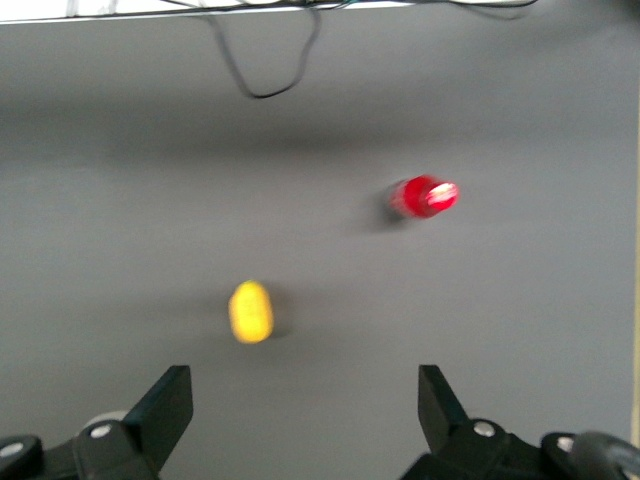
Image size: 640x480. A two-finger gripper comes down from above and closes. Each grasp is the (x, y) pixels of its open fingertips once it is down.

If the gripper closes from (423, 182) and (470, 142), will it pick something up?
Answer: No

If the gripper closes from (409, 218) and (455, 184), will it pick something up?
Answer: Yes

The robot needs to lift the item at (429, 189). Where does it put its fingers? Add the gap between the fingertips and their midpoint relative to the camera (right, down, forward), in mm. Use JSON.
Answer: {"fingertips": [[404, 215], [451, 175]], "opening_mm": 68, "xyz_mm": [115, -50, 428]}

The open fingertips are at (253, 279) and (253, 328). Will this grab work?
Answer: No

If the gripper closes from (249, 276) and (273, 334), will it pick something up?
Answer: Yes

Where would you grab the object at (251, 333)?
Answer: [[230, 309], [276, 308]]

